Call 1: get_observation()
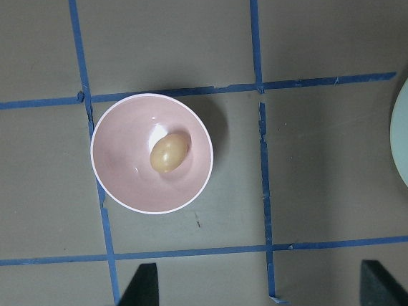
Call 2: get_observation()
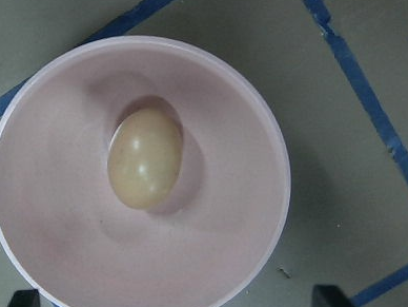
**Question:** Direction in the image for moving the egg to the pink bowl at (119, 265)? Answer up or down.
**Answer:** Down.

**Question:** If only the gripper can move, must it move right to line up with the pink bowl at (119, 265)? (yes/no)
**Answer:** No.

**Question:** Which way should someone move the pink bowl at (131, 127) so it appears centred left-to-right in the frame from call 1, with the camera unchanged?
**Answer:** Right.

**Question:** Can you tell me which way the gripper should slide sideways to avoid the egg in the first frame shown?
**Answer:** Right.

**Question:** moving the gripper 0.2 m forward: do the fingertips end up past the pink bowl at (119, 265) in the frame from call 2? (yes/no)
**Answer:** Yes.

